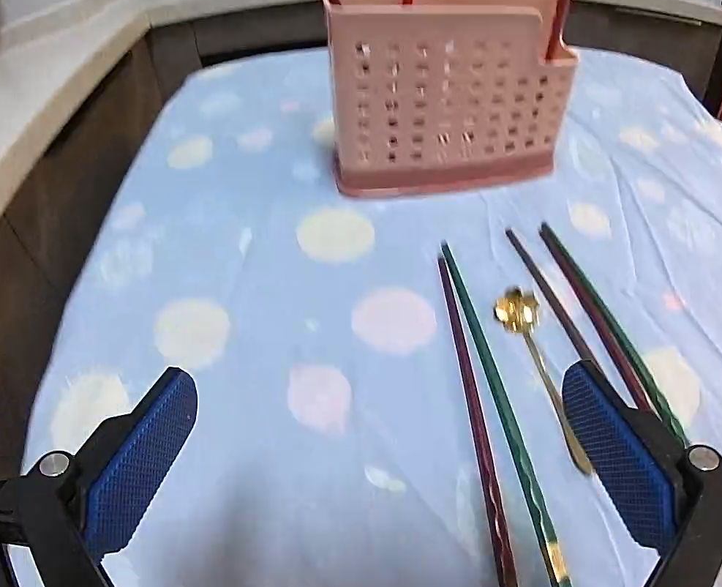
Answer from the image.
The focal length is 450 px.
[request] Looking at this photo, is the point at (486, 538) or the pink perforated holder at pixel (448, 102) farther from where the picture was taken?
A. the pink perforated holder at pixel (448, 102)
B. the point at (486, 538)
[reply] A.
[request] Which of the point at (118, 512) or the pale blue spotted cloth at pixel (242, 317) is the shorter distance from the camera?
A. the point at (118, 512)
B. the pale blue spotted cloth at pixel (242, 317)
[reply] A.
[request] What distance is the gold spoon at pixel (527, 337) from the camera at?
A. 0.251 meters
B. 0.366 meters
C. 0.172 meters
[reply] A.
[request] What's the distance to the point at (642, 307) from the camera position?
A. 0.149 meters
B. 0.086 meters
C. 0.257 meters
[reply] C.
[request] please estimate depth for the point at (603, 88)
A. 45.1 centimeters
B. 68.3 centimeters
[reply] A.
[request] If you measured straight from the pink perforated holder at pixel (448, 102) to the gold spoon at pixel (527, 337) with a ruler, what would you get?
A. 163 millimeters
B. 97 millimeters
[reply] A.
